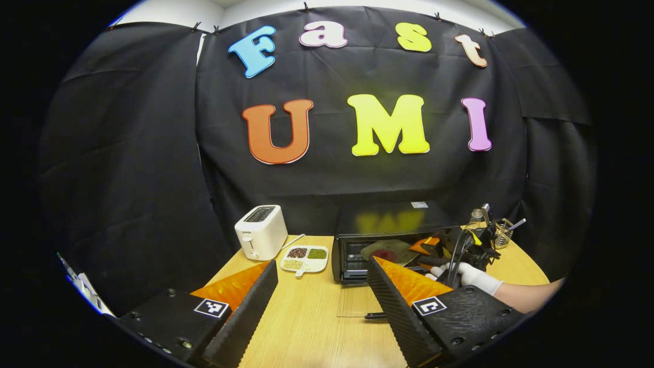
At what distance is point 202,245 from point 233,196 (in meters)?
0.30

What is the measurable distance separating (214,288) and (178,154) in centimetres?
74.7

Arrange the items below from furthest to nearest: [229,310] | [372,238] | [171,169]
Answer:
[171,169] → [372,238] → [229,310]

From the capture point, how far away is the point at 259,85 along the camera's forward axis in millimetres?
673

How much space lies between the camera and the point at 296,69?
0.65 metres

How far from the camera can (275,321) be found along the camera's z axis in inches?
12.58

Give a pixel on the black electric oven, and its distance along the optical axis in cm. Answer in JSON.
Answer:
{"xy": [388, 232], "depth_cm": 40.2}

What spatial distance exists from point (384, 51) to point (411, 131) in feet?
1.41

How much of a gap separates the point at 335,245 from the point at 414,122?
2.001ft

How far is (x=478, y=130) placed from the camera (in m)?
0.62

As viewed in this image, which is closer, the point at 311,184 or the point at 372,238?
the point at 372,238

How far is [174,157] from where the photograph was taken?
559 millimetres

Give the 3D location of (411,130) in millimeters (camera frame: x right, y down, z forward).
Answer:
(341, -242, 679)

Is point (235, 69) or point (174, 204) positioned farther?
point (235, 69)

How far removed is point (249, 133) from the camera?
71.7 cm

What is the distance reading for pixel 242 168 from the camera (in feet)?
2.45

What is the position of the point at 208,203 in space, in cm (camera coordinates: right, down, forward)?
(-52.7, 10.0, 72.1)

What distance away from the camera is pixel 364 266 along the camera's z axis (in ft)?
1.54

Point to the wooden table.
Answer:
(313, 327)
